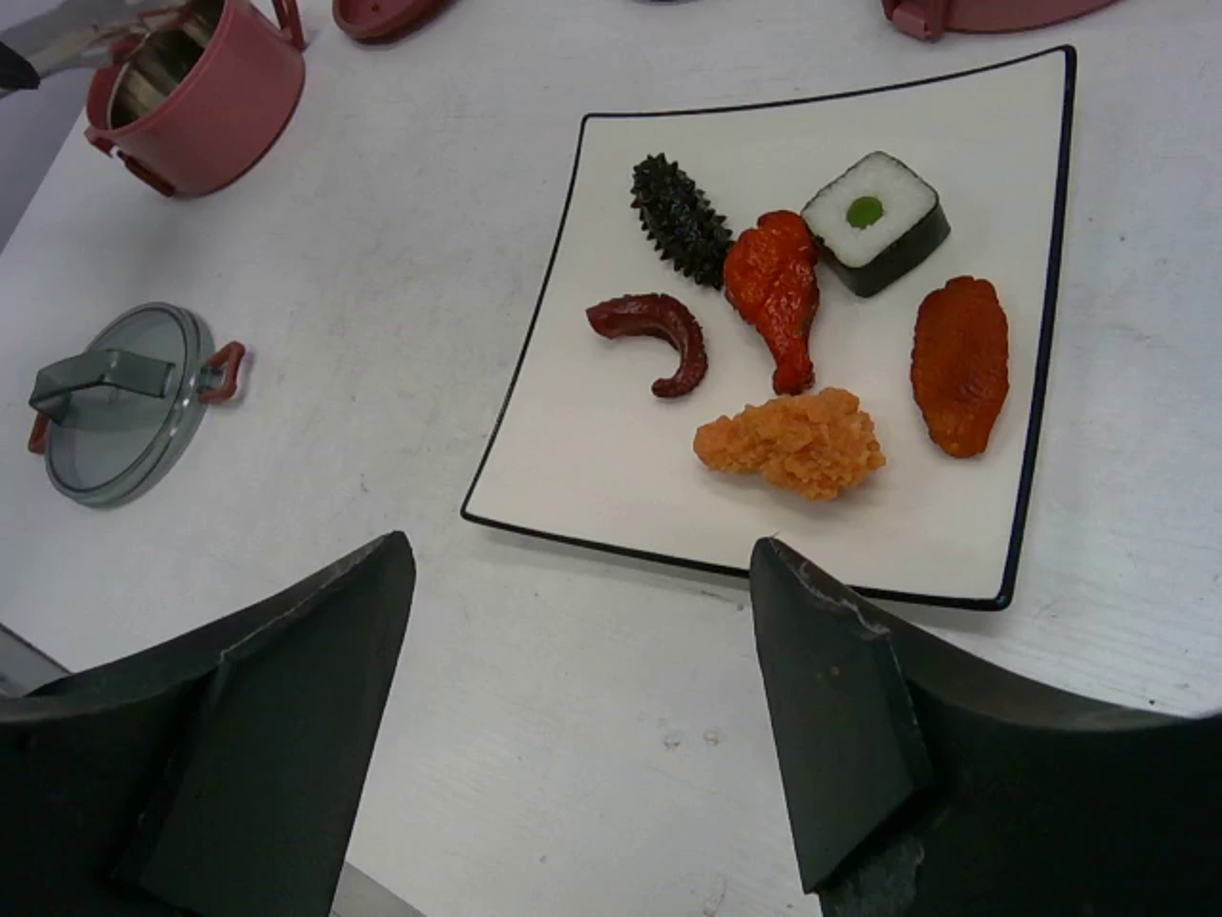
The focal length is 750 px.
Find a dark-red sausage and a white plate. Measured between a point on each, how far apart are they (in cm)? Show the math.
Dark-red sausage: at (652, 314), depth ≈ 32.1 cm
White plate: at (592, 467), depth ≈ 32.0 cm
Offset across the image ≈ 7.0 cm
Depth offset = 32.1 - 32.0 = 0.1 cm
Straight-line distance = sqrt(offset across the image^2 + depth offset^2) = sqrt(7.0^2 + 0.1^2) = 7.0 cm
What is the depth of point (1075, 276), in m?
0.27
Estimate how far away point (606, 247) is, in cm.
36.1
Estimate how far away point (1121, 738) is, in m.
0.04
